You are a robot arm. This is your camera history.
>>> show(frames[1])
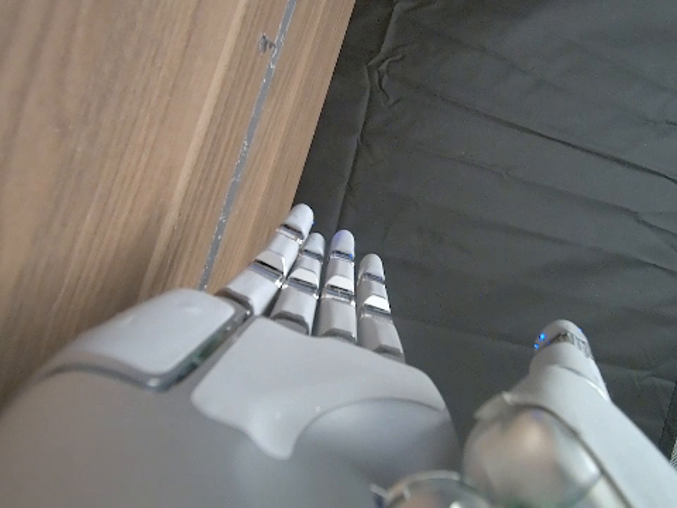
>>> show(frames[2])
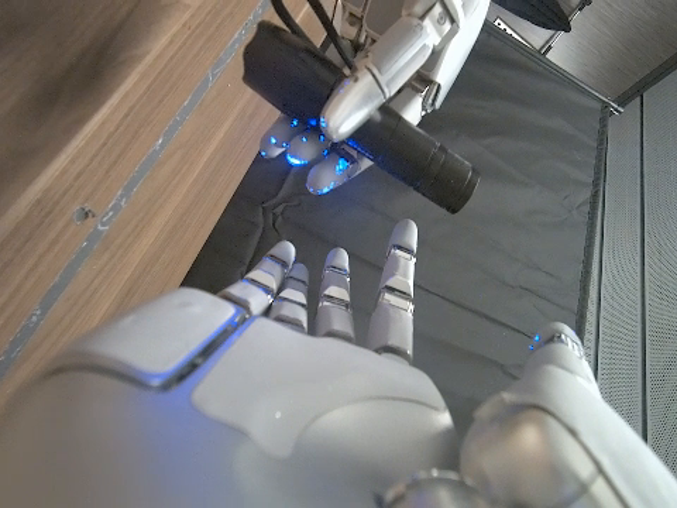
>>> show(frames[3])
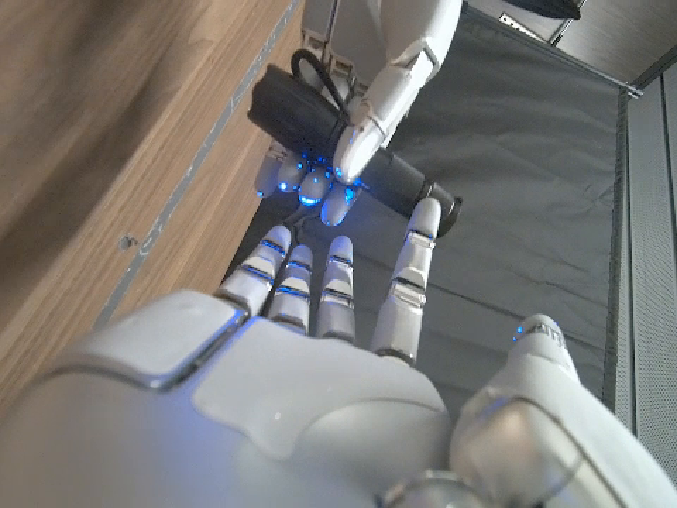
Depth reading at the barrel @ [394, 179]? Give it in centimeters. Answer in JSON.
{"result_cm": 19.5}
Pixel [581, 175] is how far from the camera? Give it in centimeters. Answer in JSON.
{"result_cm": 80.1}
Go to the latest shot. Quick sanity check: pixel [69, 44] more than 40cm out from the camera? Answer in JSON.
{"result": false}
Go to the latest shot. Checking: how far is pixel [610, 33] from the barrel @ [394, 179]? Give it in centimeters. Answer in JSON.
{"result_cm": 232.9}
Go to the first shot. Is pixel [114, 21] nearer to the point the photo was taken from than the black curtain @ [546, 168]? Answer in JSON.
{"result": true}
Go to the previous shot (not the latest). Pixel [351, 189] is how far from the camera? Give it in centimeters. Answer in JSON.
{"result_cm": 66.2}
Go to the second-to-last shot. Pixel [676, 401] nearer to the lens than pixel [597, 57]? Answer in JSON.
{"result": true}
